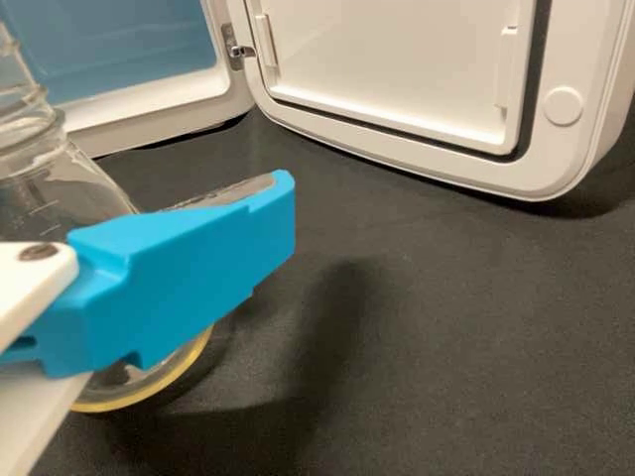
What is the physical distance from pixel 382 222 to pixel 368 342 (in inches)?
3.08

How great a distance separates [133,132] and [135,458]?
288 millimetres

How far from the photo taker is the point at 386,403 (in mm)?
153

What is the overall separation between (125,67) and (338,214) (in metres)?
0.319

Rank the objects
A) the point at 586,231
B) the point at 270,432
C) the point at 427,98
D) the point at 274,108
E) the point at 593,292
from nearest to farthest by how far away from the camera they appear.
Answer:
the point at 270,432, the point at 593,292, the point at 586,231, the point at 427,98, the point at 274,108

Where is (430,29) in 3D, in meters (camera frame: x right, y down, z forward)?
(0.055, -0.100, 0.208)

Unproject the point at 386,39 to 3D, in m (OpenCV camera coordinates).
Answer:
(0.039, -0.106, 0.230)

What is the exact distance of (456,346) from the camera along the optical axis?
16.5 centimetres

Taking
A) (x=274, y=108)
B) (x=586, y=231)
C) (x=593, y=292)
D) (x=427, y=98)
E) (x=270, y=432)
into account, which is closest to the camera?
(x=270, y=432)

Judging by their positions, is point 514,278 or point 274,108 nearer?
point 514,278

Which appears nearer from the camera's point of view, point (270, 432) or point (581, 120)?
point (270, 432)

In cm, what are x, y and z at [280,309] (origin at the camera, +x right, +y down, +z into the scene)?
(-1.5, 3.2, 19.6)

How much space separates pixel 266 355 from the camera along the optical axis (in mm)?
178

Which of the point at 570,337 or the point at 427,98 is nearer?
the point at 570,337

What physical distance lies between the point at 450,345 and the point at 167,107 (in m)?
0.308

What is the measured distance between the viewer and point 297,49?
0.292 metres

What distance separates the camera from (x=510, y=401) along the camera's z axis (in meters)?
0.145

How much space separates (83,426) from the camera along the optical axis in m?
0.169

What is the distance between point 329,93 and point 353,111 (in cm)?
2.9

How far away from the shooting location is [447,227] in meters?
0.218

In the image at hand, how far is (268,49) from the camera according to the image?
0.312m

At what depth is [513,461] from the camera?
0.131 m

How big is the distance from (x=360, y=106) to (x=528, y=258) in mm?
135
